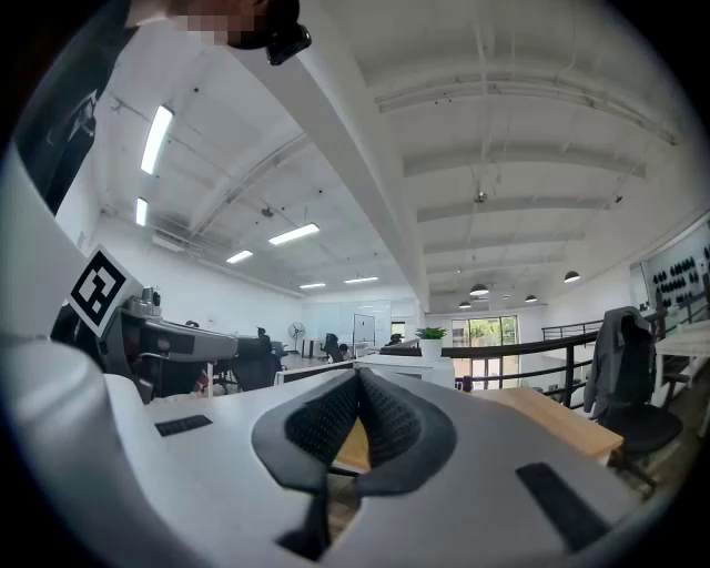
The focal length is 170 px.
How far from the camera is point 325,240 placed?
16.698 ft

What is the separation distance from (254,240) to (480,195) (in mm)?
5960

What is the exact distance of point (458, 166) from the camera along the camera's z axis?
220.0 centimetres

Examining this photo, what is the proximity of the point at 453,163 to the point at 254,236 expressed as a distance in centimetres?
549.6

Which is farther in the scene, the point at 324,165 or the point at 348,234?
the point at 348,234

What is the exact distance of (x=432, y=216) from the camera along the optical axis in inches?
146.86

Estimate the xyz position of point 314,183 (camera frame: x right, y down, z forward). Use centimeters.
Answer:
(-87.4, -202.4, 300.1)

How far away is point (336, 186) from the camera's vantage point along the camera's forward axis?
10.192 ft

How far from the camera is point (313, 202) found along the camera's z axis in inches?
138.38

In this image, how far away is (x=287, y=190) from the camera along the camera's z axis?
122.63 inches

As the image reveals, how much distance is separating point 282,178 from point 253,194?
35.32 inches

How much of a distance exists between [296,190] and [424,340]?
3660 millimetres

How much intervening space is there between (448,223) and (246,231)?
18.897 ft

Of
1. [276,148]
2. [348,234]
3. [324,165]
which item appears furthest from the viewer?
[348,234]

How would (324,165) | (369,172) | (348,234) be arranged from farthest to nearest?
(348,234) → (324,165) → (369,172)

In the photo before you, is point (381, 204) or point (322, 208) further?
point (322, 208)

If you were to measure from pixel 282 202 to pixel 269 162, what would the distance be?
1206 millimetres

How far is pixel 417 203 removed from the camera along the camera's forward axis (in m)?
3.50

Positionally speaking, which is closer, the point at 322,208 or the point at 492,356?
the point at 492,356

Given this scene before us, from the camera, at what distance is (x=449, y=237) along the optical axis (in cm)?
457.9

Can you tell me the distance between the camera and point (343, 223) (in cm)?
428.5

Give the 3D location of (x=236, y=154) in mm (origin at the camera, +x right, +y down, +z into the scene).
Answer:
(-1996, -2143, 1984)

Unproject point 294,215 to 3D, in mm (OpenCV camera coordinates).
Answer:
(-1621, -1761, 3944)
